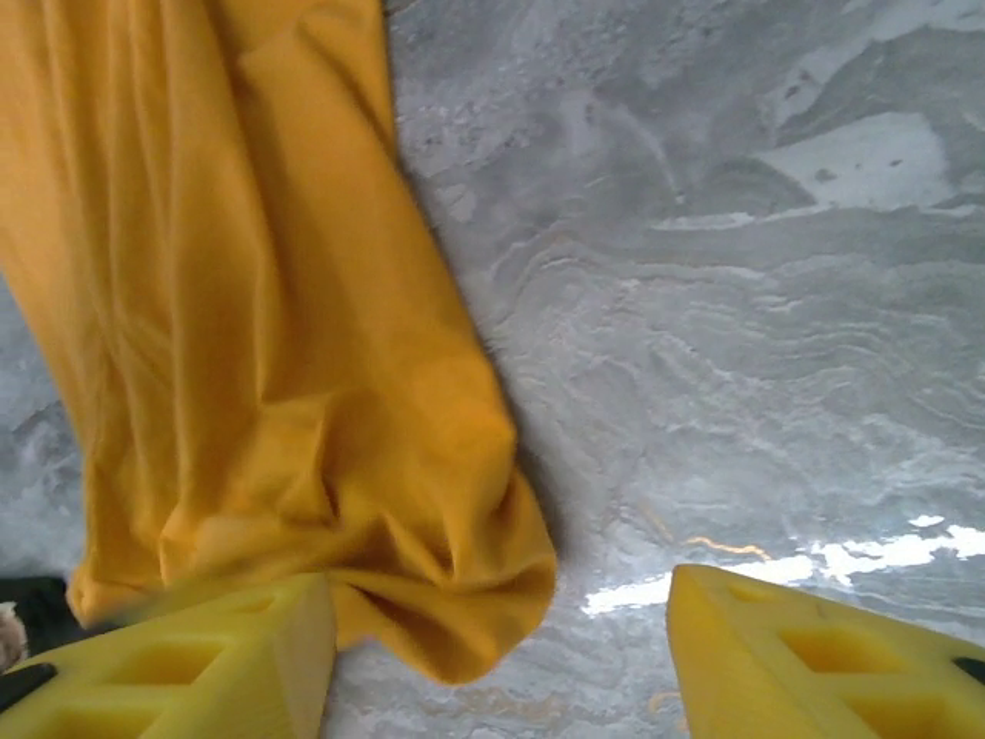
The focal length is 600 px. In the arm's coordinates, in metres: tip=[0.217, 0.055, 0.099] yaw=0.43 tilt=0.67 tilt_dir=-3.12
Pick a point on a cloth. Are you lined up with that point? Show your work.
Cloth: at (231, 284)
Going straight down, the gripper lands at: (689, 446)
Error right in the image ~ -0.164 m
Error up in the image ~ 0.043 m
Image right, in the arm's axes = (cos(yaw), sin(yaw)) = (cos(0.43), sin(0.43)) = (0.909, 0.417)
Image up, in the arm's axes = (-sin(yaw), cos(yaw)) = (-0.417, 0.909)
Move = error right * image right + error up * image up = -0.164 * (0.909, 0.417) + 0.043 * (-0.417, 0.909) = (-0.167, -0.029) m
Target = tip + move = (0.217, 0.055) + (-0.167, -0.029) = (0.050, 0.026) m
Distance to move = sqrt((-0.167)**2 + (-0.029)**2) = 0.169 m
Lined up (within 0.02 m)? 0.169 >= 0.02, so no
